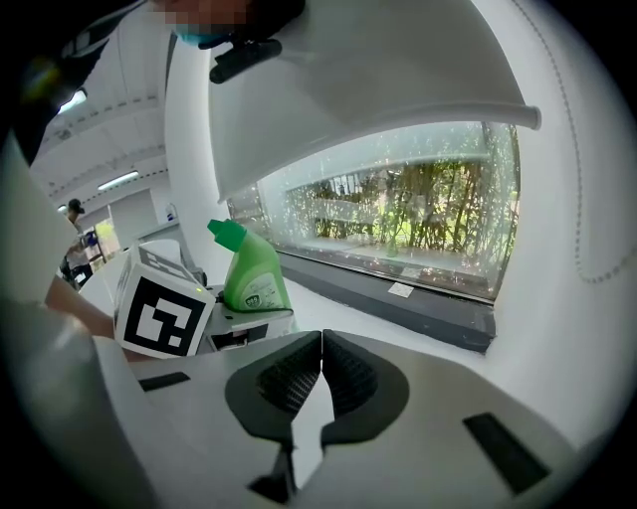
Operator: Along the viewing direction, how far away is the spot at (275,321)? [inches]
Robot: ~6.5 in.
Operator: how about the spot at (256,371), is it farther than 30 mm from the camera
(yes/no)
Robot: Yes.
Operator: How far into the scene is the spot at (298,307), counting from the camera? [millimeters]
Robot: ~361 mm.
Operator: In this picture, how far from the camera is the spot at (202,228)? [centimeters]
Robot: ~55.2 cm.
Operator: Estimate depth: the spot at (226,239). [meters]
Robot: ~0.147 m.
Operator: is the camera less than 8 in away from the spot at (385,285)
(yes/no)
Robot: No.
